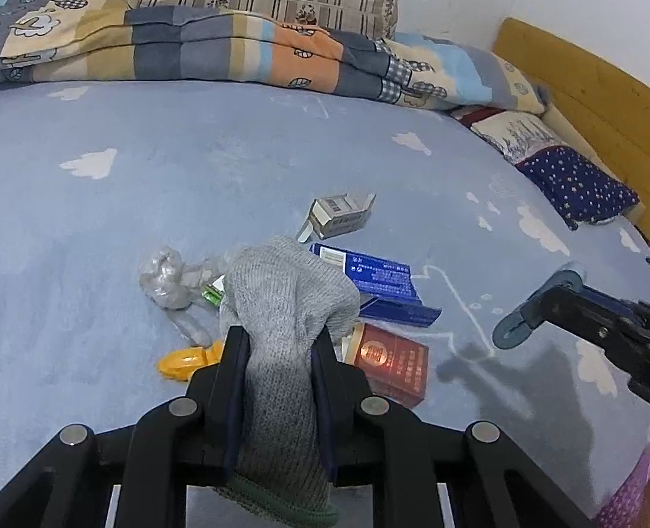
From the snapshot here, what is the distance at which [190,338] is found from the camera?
0.255 m

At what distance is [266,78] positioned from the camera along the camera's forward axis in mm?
723

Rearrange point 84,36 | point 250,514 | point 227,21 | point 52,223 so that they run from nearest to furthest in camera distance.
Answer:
1. point 250,514
2. point 52,223
3. point 84,36
4. point 227,21

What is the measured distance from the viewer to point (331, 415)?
0.080m

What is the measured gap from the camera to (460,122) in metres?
0.942

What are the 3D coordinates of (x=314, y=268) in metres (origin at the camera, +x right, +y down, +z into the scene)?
(-0.004, 0.002, 0.134)

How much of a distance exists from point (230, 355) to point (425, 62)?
0.957m

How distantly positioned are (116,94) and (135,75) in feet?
0.329

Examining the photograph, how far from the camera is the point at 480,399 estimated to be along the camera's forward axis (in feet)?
0.951

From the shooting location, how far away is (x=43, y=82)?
537 mm

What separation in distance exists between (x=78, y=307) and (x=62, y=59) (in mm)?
650

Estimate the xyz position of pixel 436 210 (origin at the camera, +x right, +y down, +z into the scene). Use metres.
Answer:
(0.164, -0.075, 0.511)

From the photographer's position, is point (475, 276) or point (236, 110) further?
point (236, 110)

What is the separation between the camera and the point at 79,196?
331 mm

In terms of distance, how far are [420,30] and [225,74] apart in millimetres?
845

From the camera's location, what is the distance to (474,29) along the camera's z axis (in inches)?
45.16

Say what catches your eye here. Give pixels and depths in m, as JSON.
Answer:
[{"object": "star-print pillow", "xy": [575, 186], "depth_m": 0.697}, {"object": "red cigarette pack", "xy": [389, 363], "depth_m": 0.274}, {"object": "grey sock", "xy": [286, 315], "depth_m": 0.109}]

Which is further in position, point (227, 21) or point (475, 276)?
point (227, 21)
